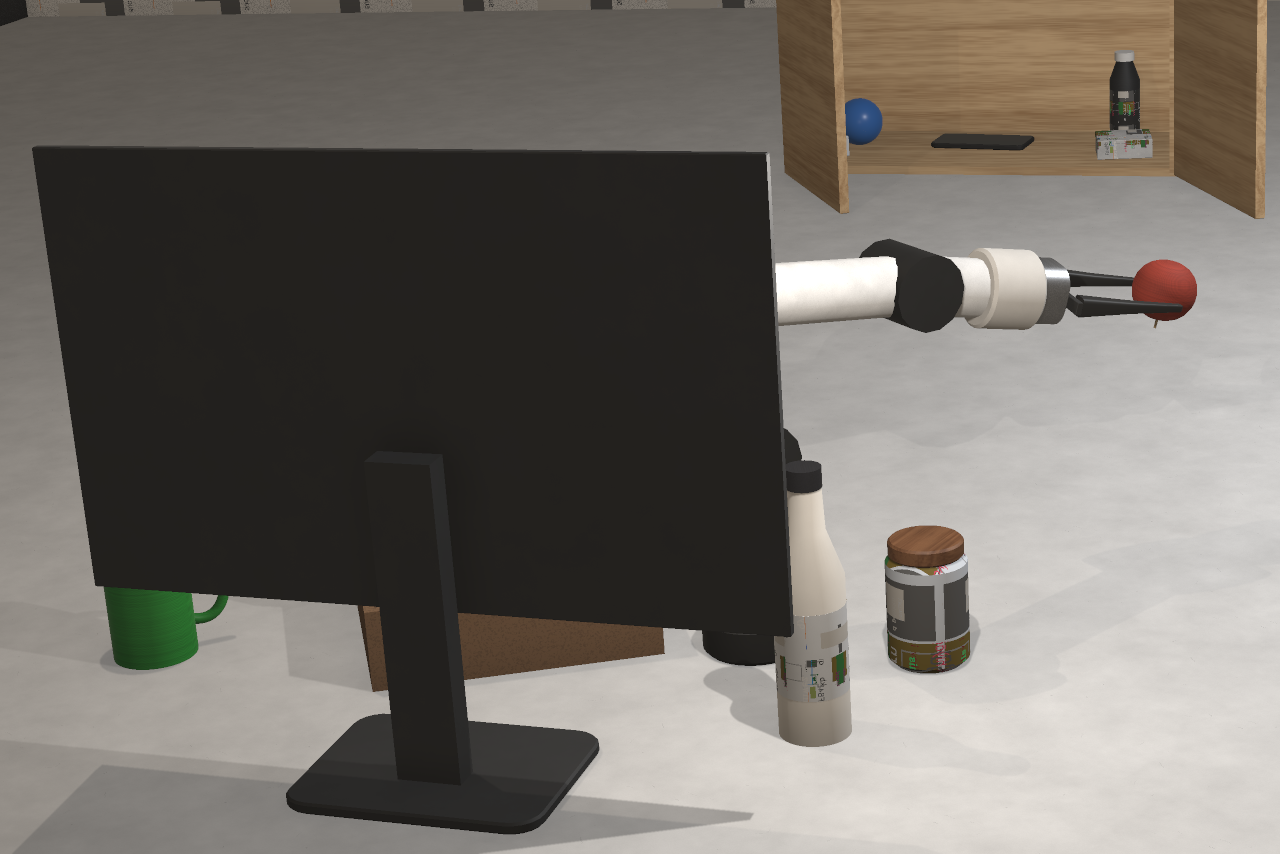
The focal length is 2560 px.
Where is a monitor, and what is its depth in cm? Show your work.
Pixel: (429, 414)
Opposite edges: (409, 824), (415, 149)
Apparent size = sqrt((415 - 409)**2 + (824 - 149)**2) = 675 px
Physical size ~ 52.3 cm
Distance from the camera = focal length * physical size / apparent size = 2560 * 52.3 / 675 = 198.4 cm
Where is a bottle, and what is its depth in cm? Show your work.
Pixel: (817, 623)
Opposite edges: (803, 460), (815, 746)
Apparent size = sqrt((815 - 803)**2 + (746 - 460)**2) = 286 px
Physical size ~ 23.7 cm
Distance from the camera = focal length * physical size / apparent size = 2560 * 23.7 / 286 = 212.1 cm
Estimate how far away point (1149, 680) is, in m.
2.15
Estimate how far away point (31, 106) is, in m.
4.98
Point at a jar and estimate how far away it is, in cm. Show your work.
Pixel: (927, 599)
Opposite edges: (924, 525), (930, 673)
Apparent size = sqrt((930 - 924)**2 + (673 - 525)**2) = 148 px
Physical size ~ 12.7 cm
Distance from the camera = focal length * physical size / apparent size = 2560 * 12.7 / 148 = 219.7 cm
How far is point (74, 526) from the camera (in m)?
2.69
